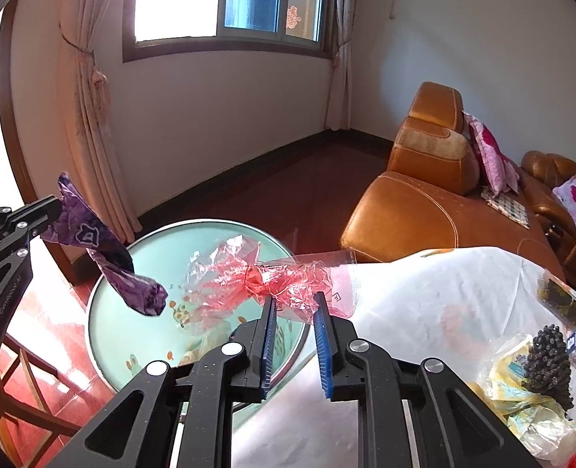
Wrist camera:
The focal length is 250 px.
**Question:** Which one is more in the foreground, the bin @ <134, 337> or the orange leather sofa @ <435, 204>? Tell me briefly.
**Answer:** The bin.

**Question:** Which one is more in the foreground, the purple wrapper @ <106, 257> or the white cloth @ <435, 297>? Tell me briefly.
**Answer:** The purple wrapper.

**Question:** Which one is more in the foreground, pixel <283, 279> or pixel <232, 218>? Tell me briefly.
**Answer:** Pixel <283, 279>.

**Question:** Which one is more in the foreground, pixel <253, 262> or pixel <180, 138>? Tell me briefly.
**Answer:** Pixel <253, 262>.

